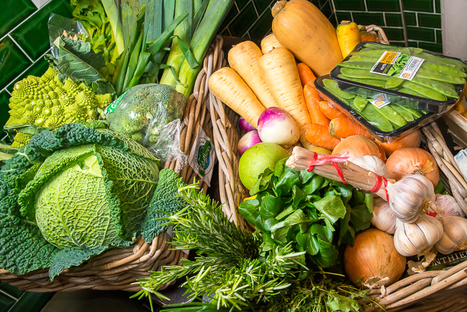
[request] I'm trying to tell which is farther from the camera, the leafy green bunch at (306, 213) or the green romanesco floret at (54, 101).
[reply] Of the leafy green bunch at (306, 213) and the green romanesco floret at (54, 101), the one with the larger depth is the green romanesco floret.
[request] Of the two, the brown onion at (373, 259) and the green bean pod at (364, 80), which is closest to the camera?
[reply] From the camera's viewpoint, the closer of the brown onion at (373, 259) and the green bean pod at (364, 80) is the brown onion.
[request] Figure out the length of the green romanesco floret at (54, 101). [mm]
[reply] Judging from the image, the green romanesco floret at (54, 101) is about 181 millimeters long.
[request] To grasp the brown onion at (373, 259), what opening width is needed? [mm]
[reply] The width across the brown onion at (373, 259) works out to 81 millimeters.
